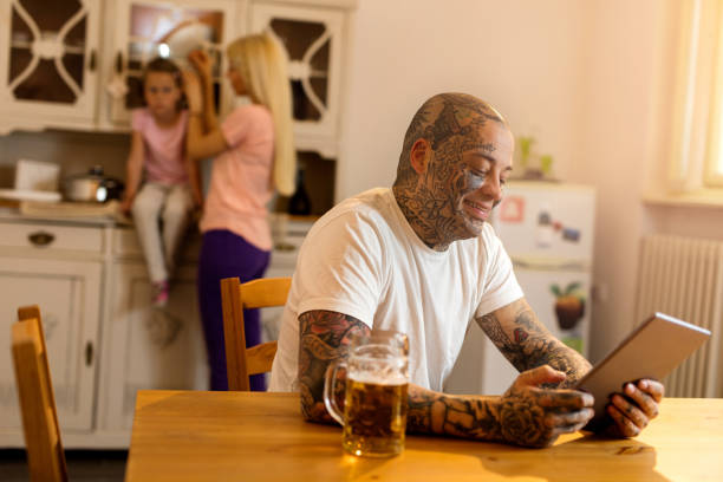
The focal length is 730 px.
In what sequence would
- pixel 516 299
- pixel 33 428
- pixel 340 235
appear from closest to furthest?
pixel 33 428, pixel 340 235, pixel 516 299

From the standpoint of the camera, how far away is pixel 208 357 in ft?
9.16

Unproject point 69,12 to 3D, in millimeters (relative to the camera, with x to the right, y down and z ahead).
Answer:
(-1134, -887, 2826)

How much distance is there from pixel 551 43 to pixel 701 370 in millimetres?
1779

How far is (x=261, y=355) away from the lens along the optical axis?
148 cm

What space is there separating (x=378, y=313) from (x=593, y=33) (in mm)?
2881

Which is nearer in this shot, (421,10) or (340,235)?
(340,235)

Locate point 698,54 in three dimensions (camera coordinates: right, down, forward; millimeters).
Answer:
(1365, -753, 2947)

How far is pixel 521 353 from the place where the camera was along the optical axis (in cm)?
137

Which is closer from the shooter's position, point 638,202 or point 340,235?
point 340,235

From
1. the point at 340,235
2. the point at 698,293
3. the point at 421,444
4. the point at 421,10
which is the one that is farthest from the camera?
the point at 421,10

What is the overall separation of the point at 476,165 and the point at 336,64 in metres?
1.85

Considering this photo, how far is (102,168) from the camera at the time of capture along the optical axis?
2939 mm

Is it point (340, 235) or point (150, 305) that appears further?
point (150, 305)

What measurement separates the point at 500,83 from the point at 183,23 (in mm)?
1576

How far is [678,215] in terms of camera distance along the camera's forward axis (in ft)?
10.2

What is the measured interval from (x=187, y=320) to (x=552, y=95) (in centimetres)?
213

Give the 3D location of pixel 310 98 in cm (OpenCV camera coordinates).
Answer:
(-21, -58, 298)

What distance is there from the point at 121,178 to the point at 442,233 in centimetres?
231

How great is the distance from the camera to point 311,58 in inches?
117

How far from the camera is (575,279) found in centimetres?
308

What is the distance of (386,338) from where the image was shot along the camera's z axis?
88cm

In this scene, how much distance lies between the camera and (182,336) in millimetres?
2842
